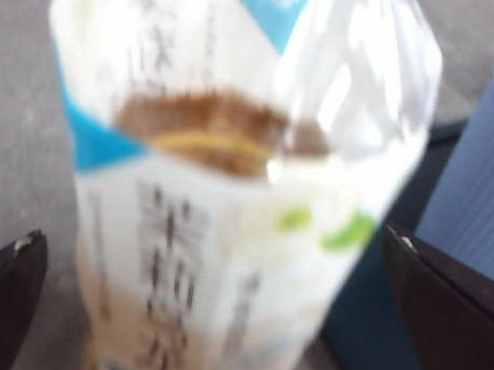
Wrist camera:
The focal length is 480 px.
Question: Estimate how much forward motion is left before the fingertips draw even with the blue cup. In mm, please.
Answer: 64

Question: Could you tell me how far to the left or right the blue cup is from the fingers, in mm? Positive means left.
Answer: -107

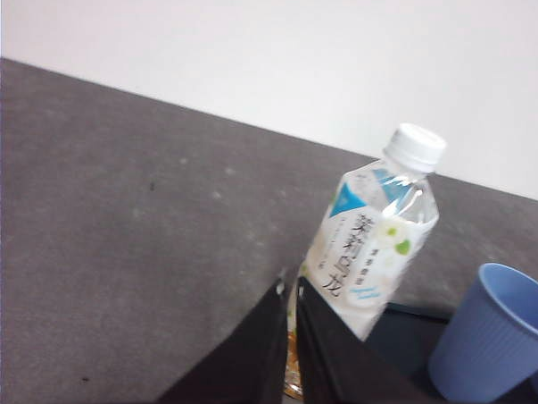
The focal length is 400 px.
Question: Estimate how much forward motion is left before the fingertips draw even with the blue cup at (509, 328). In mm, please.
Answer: 145

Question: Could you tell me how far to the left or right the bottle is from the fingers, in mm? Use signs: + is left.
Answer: -50

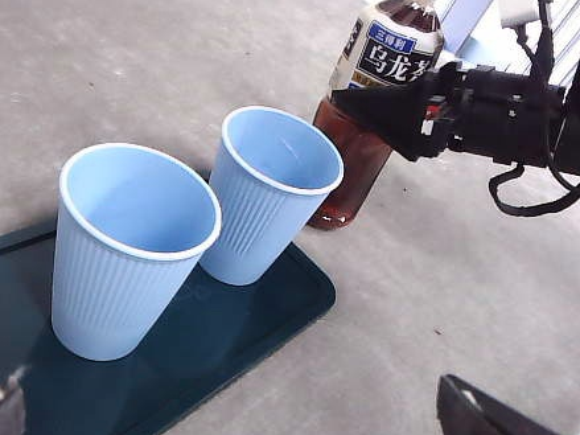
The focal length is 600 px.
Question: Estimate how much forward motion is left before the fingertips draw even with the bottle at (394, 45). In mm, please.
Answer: 341

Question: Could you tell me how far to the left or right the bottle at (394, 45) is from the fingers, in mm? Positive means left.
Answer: -113

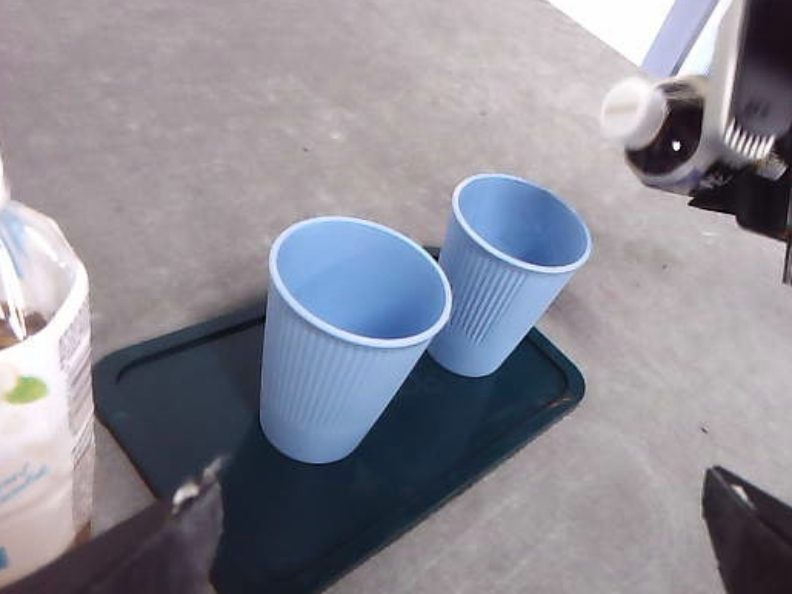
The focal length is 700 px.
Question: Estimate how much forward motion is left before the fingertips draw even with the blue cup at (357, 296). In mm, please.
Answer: 250

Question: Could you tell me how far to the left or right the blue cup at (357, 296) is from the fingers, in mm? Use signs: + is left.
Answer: +58

